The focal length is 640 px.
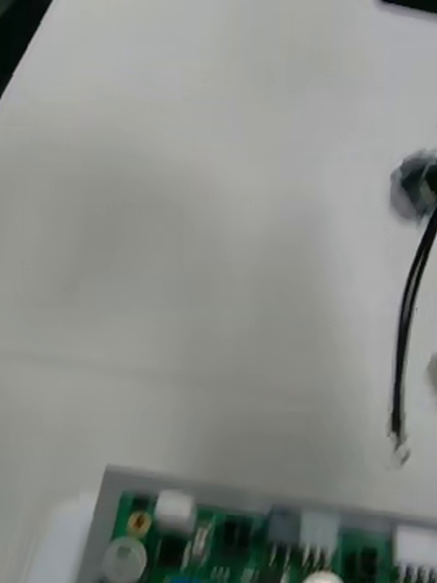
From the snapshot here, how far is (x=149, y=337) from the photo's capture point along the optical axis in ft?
1.62

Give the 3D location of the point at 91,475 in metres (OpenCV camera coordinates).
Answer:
(-0.087, 0.126, 0.427)

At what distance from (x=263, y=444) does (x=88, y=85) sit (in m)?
0.45

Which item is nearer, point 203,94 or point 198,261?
point 198,261

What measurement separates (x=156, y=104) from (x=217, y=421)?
0.36m

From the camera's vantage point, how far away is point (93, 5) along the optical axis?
0.79 metres

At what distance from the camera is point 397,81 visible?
66.7 centimetres

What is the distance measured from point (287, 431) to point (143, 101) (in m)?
0.39

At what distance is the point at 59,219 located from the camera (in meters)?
0.57

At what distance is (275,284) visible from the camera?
0.52 metres

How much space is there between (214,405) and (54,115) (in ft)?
1.24

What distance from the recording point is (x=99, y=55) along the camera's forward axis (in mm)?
723

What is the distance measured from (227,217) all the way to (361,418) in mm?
212

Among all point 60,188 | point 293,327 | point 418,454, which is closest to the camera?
point 418,454

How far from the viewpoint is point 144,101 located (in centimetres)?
66.9

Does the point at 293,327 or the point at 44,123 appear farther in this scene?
the point at 44,123

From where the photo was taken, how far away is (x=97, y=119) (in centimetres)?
65.6

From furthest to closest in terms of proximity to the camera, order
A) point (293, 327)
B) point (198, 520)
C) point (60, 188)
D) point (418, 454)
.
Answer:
point (60, 188) > point (293, 327) > point (418, 454) > point (198, 520)

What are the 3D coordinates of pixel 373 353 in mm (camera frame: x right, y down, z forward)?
(112, 46, 481)

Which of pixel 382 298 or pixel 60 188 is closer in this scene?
pixel 382 298

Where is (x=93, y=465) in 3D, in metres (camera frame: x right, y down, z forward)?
(-0.087, 0.121, 0.431)

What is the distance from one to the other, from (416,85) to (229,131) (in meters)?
0.20

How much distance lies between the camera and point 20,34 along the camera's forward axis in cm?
192.4
